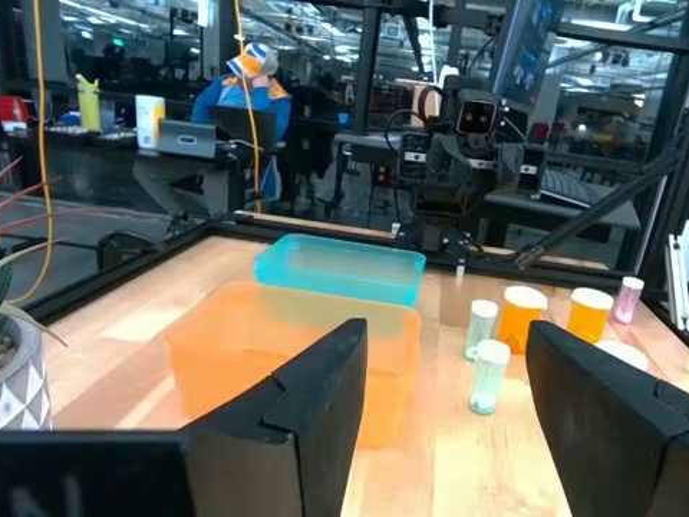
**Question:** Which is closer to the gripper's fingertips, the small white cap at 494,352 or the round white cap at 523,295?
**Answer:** the small white cap

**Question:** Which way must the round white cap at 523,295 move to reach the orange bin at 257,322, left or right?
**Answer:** left

